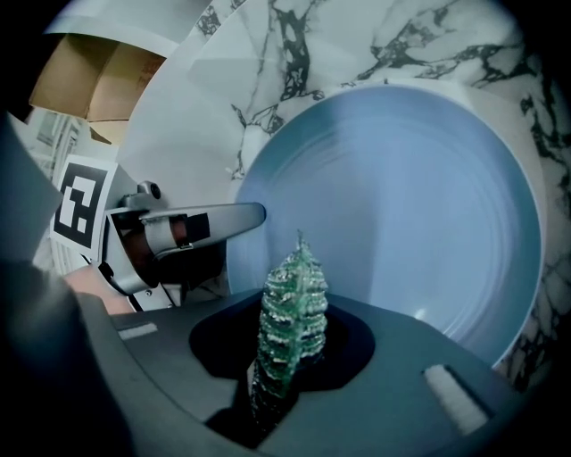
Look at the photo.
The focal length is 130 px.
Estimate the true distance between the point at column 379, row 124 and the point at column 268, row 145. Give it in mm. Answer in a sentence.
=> Taking depth into account, the point at column 379, row 124 and the point at column 268, row 145 are 99 millimeters apart.
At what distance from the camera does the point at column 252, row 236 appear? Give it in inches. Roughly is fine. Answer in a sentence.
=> The point at column 252, row 236 sits 6 inches from the camera.
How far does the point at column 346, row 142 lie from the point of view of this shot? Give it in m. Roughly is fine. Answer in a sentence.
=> The point at column 346, row 142 appears at a camera distance of 0.10 meters.
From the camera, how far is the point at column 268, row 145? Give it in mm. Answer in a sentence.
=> The point at column 268, row 145 is at a depth of 117 millimeters.
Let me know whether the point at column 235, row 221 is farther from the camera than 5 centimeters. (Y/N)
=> Y
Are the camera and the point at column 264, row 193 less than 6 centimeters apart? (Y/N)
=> N
